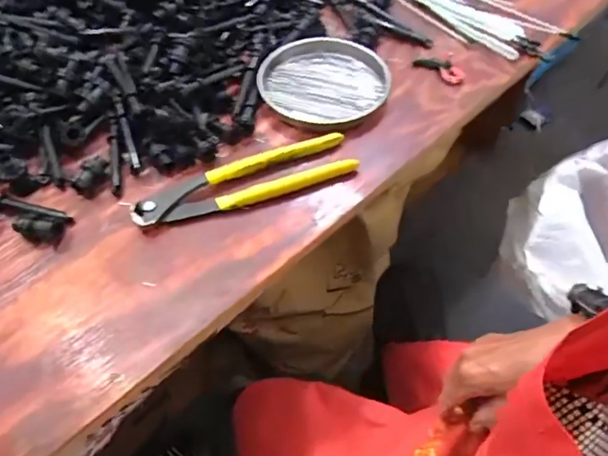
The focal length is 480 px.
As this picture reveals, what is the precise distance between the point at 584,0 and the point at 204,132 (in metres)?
0.499

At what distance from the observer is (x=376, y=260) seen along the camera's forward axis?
0.989 metres

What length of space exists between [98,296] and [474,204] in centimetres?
125.3

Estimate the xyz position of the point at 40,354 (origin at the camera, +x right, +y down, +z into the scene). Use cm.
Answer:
(-19.6, 9.4, 35.3)

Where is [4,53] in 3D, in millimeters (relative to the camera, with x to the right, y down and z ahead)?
(-293, -171, 465)

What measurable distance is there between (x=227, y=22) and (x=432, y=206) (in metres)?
0.958

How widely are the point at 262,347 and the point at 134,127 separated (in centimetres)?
62.2

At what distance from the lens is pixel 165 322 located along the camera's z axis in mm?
369

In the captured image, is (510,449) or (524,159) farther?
(524,159)

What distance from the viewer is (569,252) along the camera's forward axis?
1.914ft

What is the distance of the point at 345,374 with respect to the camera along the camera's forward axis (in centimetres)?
101.3

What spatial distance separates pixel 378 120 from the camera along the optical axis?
1.575 feet

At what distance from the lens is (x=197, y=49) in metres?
0.480

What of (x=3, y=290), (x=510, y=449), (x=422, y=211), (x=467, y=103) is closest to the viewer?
(x=510, y=449)

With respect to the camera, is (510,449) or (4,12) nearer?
(510,449)

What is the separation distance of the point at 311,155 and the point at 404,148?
0.092m

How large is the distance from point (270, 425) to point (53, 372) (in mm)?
283

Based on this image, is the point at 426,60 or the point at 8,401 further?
the point at 426,60

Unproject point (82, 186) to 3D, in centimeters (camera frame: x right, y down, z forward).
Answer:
(-19.8, -3.7, 42.5)

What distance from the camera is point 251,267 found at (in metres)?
0.389

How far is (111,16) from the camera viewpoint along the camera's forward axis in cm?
55.1

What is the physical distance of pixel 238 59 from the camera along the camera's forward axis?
513 mm

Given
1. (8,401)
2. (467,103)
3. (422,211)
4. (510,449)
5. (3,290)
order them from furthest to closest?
(422,211), (467,103), (3,290), (8,401), (510,449)
